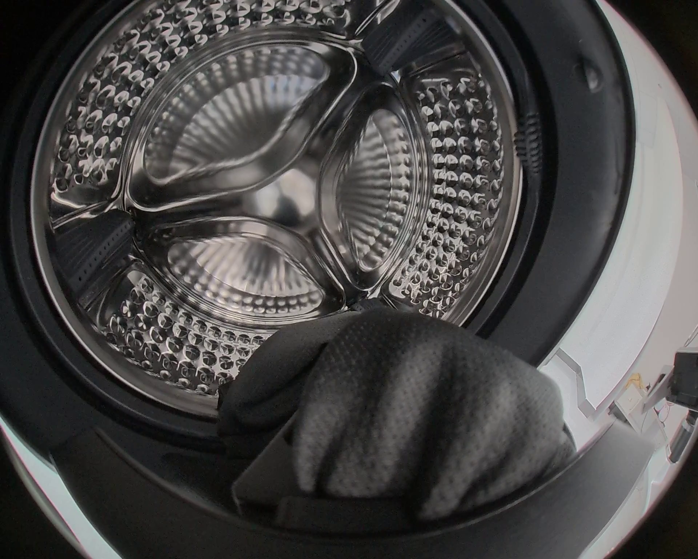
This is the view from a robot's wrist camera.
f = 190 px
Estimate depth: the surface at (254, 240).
10.0 inches
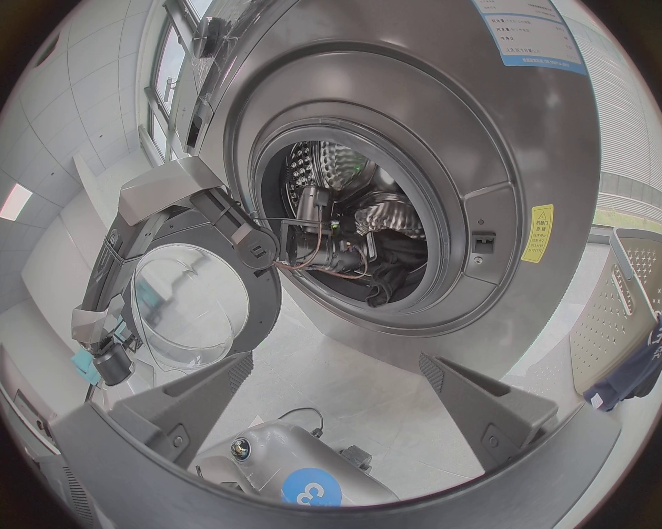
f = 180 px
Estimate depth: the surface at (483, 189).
4.1 inches
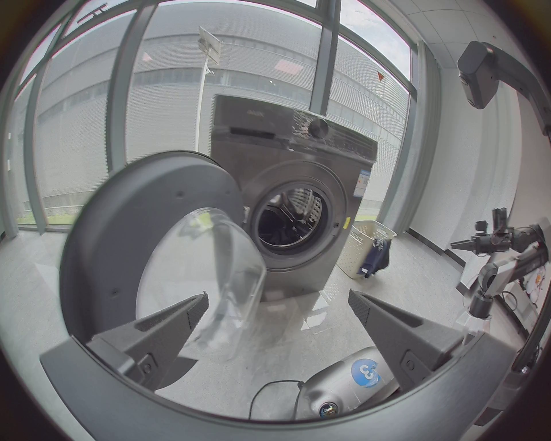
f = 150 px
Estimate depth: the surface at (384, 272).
40.9 inches
